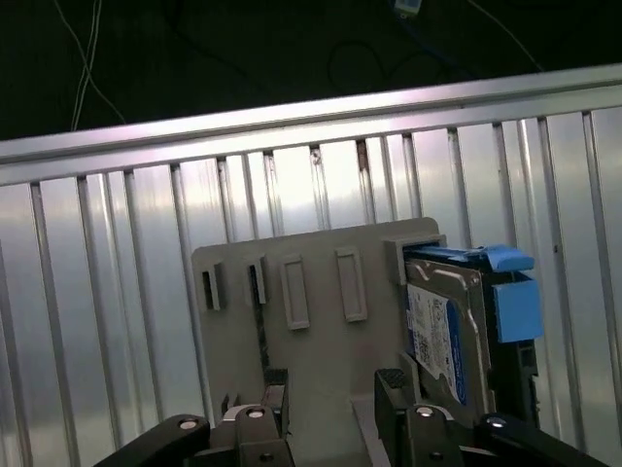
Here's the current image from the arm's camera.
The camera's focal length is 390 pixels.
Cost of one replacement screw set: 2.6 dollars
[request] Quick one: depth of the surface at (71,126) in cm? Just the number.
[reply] 115.2
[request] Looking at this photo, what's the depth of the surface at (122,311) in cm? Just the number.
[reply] 32.8
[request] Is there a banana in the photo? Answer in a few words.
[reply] No, there isn't.
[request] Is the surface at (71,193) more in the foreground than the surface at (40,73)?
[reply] Yes
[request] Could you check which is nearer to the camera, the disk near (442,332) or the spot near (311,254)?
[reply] disk
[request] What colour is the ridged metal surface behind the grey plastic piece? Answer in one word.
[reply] Silver
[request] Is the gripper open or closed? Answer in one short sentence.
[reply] The gripper is open.
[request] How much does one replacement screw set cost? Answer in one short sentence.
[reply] One replacement screw set costs 2.6 dollars.
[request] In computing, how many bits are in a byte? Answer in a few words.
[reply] Eight bits
